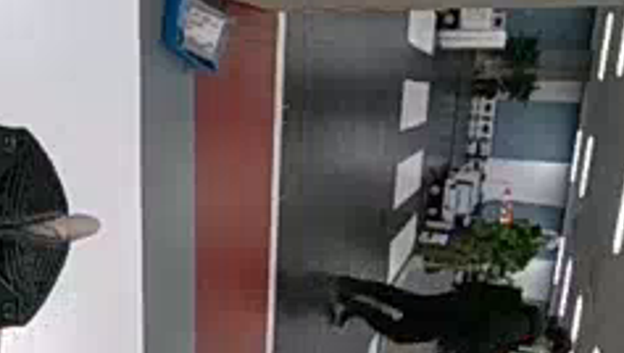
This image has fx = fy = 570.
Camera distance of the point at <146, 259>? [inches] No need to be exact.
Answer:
The camera is 80 in from the point at <146, 259>.
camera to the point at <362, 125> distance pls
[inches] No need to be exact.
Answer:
195 in.
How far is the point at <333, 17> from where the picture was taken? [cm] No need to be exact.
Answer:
Its depth is about 396 cm.
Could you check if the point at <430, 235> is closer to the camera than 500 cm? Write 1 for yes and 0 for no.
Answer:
0
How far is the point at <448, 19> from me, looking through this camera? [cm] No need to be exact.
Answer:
About 878 cm from the camera.
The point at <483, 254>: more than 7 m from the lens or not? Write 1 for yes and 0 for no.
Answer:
1
